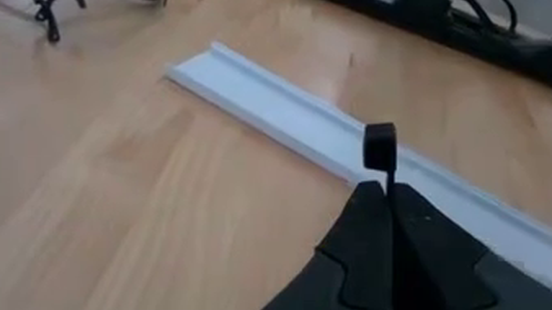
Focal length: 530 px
**Depth reading at the spot at pixel (320, 279) (cm)?**
Around 7 cm.

**What depth does the camera see the spot at pixel (273, 181) at (cm)?**
The camera is 29 cm from the spot at pixel (273, 181).

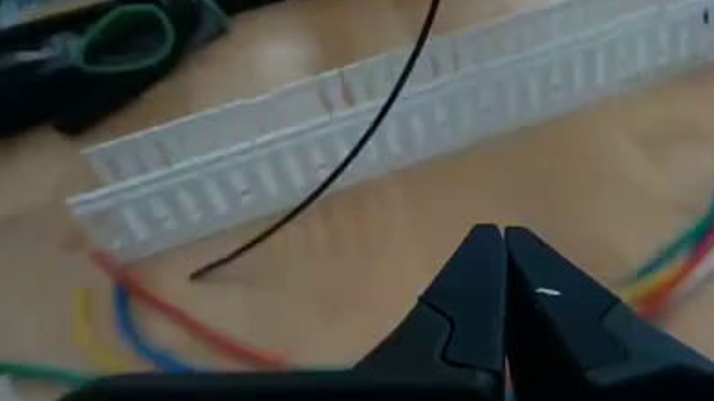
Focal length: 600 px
**Depth reading at the spot at pixel (17, 367) (cm)?**
Around 30 cm.

**What depth does the camera see the spot at pixel (632, 52) at (cm)?**
The camera is 32 cm from the spot at pixel (632, 52).

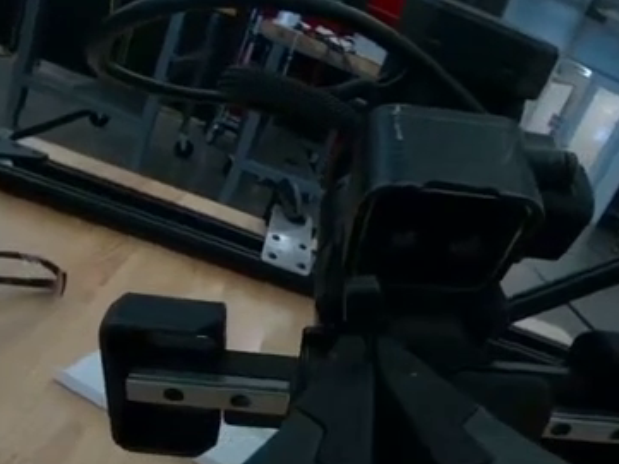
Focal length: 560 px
**Depth reading at the spot at pixel (242, 262) (cm)?**
Around 54 cm.

**What depth does the camera see the spot at pixel (408, 389) at (cm)?**
The camera is 8 cm from the spot at pixel (408, 389).

